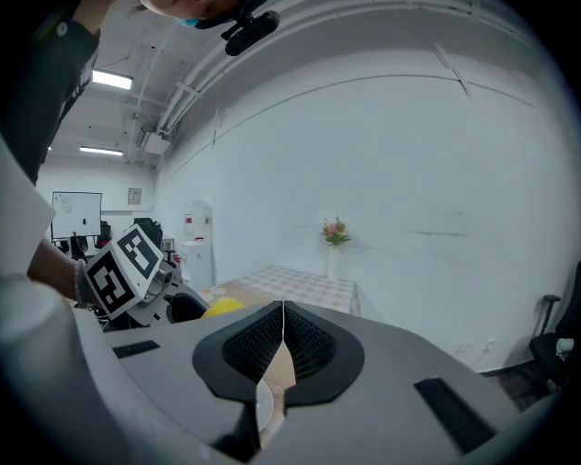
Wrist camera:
(1) Need depth of the surface at (300,266) from the camera. [cm] Reply in plain English.
Solution: It's 90.0 cm away.
(2) How much distance lies between the surface at (300,266) and the surface at (256,141), point to point? [cm] Reply in plain English.
Solution: About 107.6 cm, straight-line.
(3) So how much further back is the surface at (240,153) than the surface at (351,209), then? [cm] Reply in plain English.
Solution: 41.4 cm farther.
